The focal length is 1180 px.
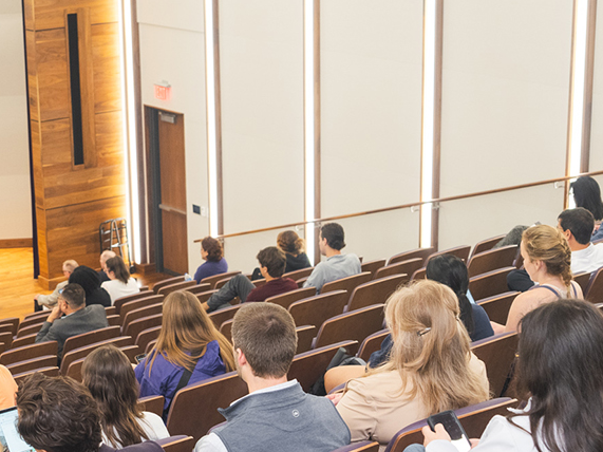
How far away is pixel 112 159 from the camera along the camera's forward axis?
1346cm

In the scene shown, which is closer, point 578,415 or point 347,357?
point 578,415

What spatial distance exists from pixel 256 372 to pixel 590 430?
3.59 feet

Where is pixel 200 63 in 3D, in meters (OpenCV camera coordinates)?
(-1.07, -1.70, 12.27)

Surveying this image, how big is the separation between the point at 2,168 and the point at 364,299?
9111 mm

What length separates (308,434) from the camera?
3098 mm

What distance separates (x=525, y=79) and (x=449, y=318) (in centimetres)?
593

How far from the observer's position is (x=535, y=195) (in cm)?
798

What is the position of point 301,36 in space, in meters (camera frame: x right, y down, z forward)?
(-0.01, -1.76, 10.94)

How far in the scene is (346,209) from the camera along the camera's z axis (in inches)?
425

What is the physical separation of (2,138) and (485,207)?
7.43 metres

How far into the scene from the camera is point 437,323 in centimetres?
339

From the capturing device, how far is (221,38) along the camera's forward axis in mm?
11964

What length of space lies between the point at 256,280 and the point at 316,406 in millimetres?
5191

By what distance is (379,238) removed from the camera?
9.19 metres

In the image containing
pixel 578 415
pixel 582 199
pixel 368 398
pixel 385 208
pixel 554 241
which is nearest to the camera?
pixel 578 415

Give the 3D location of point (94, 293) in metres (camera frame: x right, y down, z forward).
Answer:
(-1.46, 0.47, 8.20)

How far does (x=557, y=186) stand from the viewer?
308 inches

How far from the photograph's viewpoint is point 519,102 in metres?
9.12

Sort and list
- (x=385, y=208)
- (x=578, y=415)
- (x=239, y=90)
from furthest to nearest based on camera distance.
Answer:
(x=239, y=90), (x=385, y=208), (x=578, y=415)

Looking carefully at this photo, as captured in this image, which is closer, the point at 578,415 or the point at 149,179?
the point at 578,415

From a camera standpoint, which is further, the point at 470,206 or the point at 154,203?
the point at 154,203

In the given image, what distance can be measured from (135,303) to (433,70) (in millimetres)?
3252
